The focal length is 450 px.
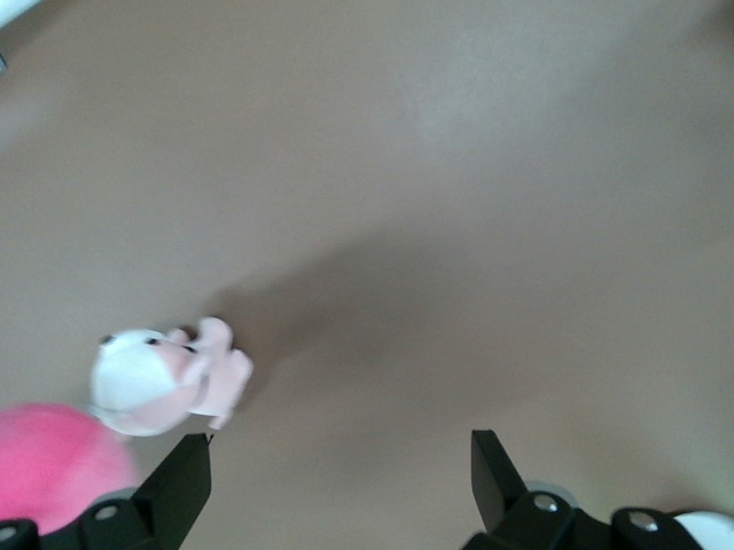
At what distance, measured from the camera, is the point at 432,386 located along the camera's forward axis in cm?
58.2

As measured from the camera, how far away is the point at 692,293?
52.8 centimetres

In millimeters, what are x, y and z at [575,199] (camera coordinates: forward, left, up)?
(513, -239, 89)

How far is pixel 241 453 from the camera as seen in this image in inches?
24.83

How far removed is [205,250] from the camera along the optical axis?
0.563m

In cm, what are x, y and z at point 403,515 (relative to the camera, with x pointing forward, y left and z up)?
(63.3, -4.8, -34.3)

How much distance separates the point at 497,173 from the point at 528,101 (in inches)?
3.32

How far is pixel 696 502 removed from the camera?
592mm

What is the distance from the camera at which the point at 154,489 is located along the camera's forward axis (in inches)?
4.57

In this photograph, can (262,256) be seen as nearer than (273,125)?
No

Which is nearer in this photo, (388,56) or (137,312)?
(388,56)

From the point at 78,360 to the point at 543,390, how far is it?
63.4 centimetres

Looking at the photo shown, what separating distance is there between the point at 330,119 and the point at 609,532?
489 mm

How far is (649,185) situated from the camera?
503mm

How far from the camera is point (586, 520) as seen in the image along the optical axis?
0.105 meters

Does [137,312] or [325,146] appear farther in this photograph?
[137,312]

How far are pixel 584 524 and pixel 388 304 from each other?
0.460 m
